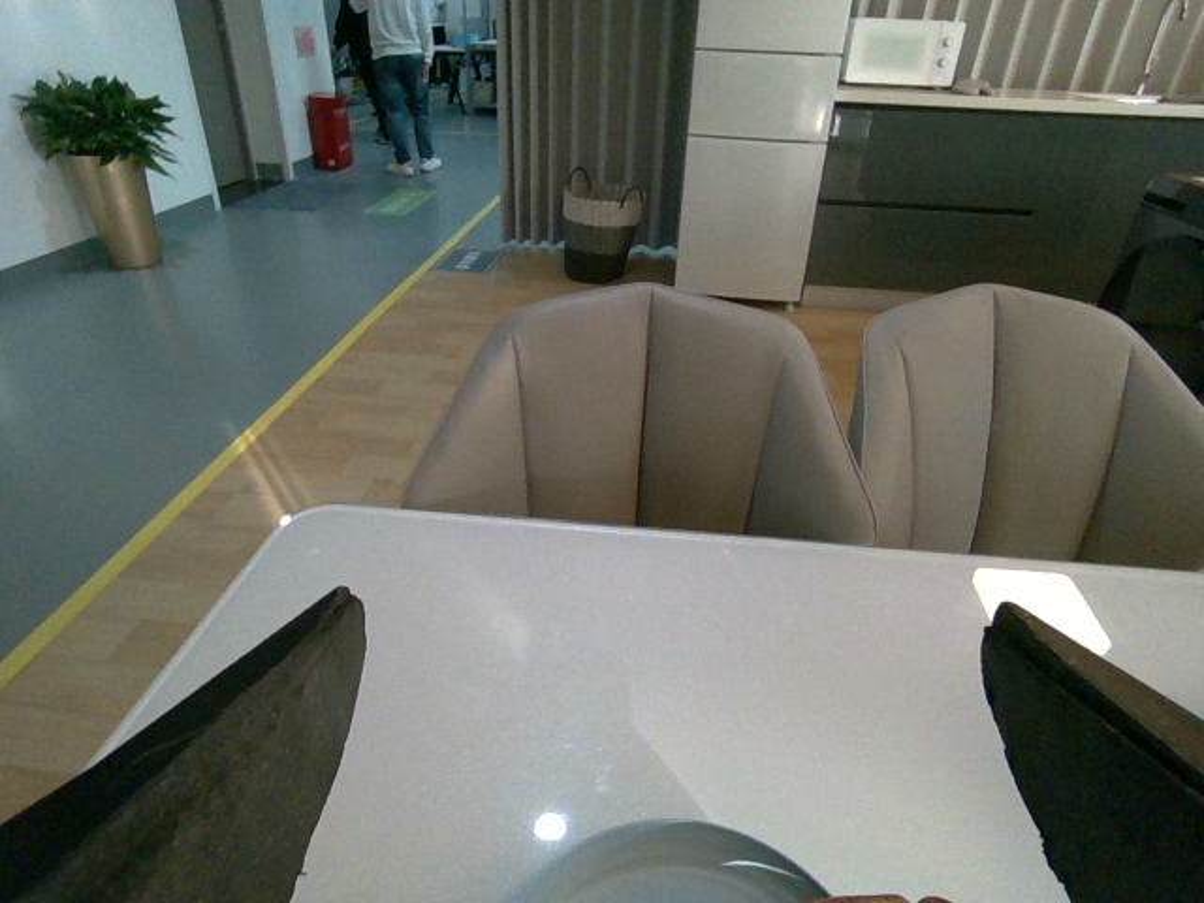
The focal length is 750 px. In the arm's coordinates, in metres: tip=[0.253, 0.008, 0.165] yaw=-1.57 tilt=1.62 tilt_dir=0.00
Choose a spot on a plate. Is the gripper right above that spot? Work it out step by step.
Plate: at (659, 871)
Where the gripper would land: below the image
Gap right in the image ≈ 0.037 m
Gap up in the image ≈ 0.195 m
Image right, in the arm's axes = (cos(yaw), sin(yaw)) = (cos(-1.57), sin(-1.57)) = (0.001, -1.000)
Image up, in the arm's axes = (-sin(yaw), cos(yaw)) = (1.000, 0.001)
Move = gap right × image right + gap up × image up = 0.037 × (0.001, -1.000) + 0.195 × (1.000, 0.001) = (0.195, -0.037) m
Goal = tip + move = (0.253, 0.008) + (0.195, -0.037) = (0.448, -0.029) m
Distance to move = √(0.195² + (-0.037)²) = 0.198 m
Lined up (within 0.02 m)? 0.198 ≥ 0.02, so no
